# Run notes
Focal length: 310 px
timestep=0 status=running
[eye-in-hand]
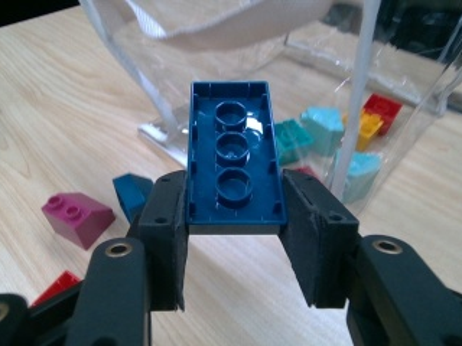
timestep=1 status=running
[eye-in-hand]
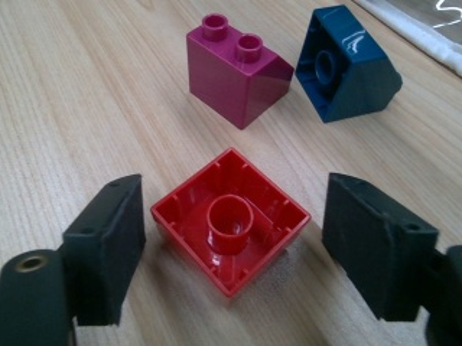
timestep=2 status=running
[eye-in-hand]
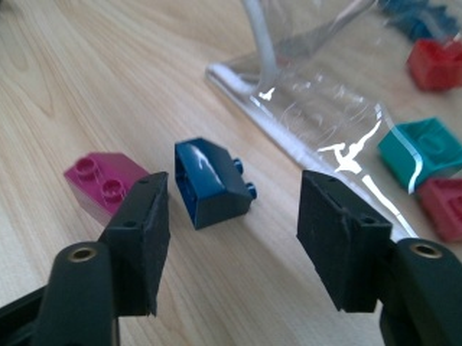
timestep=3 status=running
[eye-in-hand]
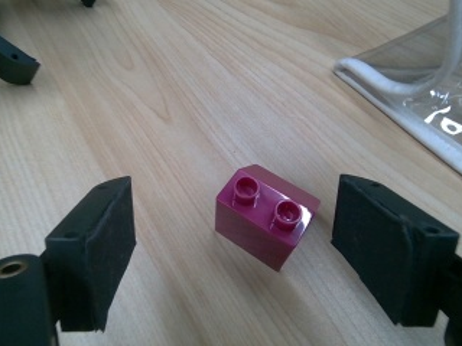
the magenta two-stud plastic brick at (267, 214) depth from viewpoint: 11cm.
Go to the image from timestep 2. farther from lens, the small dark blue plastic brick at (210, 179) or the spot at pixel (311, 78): The spot at pixel (311, 78).
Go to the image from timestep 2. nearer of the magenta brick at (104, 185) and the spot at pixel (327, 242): The spot at pixel (327, 242).
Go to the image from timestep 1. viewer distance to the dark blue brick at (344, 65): 12cm.
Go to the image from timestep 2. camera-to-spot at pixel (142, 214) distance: 7cm.
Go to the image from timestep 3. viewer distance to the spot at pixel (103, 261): 7cm.
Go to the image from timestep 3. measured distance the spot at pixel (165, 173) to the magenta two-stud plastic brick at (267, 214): 6cm.
